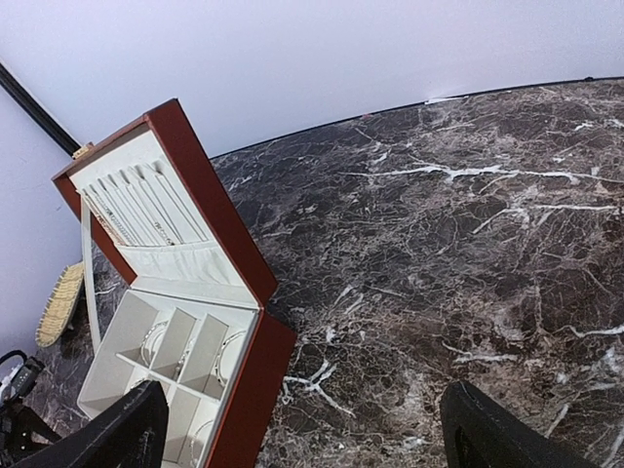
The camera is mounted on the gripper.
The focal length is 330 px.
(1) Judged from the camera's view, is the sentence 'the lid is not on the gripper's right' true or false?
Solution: True
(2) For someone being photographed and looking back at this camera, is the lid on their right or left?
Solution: Right
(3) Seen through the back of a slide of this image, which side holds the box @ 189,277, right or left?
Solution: Right
